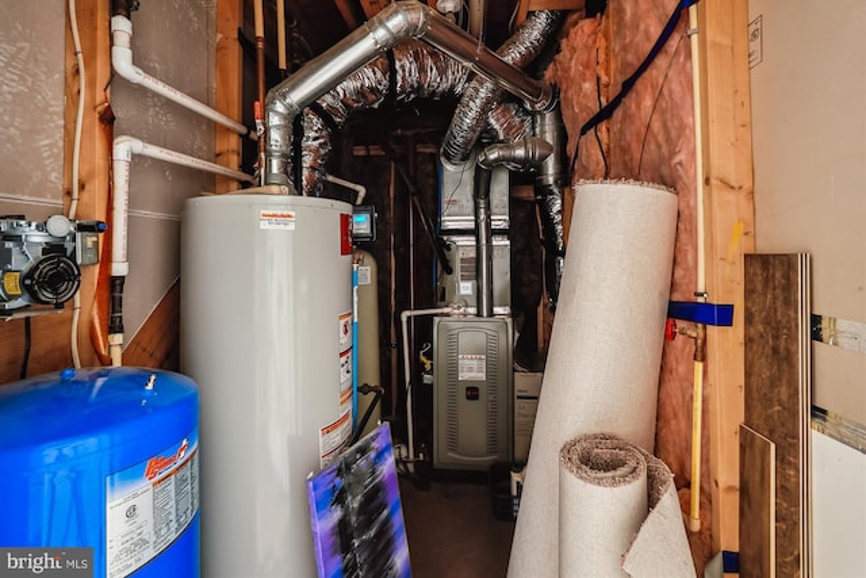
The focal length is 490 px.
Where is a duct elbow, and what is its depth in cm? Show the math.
Pixel: (516, 153)
Opposite edges: (478, 159), (552, 148)
Size in pixels = √((552 − 478)² + (159 − 148)²) = 75 px
Real size ≈ 38.0 cm
Distance from the camera = focal length × real size ÷ size in pixels = 490 × 38.0 ÷ 75 = 248.3 cm
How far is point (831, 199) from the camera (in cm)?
117.6
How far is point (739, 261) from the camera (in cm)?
139.2
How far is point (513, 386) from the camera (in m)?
2.728
